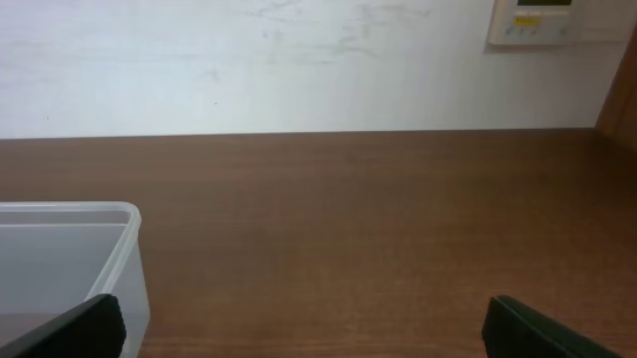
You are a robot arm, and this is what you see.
> How far does the arm still need to advance before the fingertips are even with the container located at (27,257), in millimeters?
Roughly 153 millimetres ahead of the tips.
> Do we move right or left to line up with the container?
Should be left.
